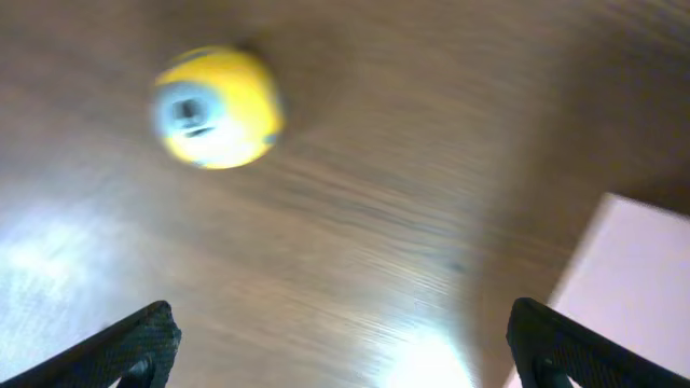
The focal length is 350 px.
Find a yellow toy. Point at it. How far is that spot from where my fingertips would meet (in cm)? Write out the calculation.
Where the fingertips would meet: at (343, 318), depth ≈ 9.5 cm
Yellow toy: at (219, 119), depth ≈ 15.4 cm
Forward = object depth − fingertip depth = 15.4 − 9.5 = 5.9 cm
Right of the fingertips ≈ -5.5 cm
Down from the fingertips ≈ -6.7 cm
Straight-line distance = √(forward² + right² + down²) = √(5.9² + (-5.5)² + (-6.7)²) = 10.5 cm
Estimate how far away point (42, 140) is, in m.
0.210
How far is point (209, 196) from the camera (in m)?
0.220
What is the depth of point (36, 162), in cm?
21.4
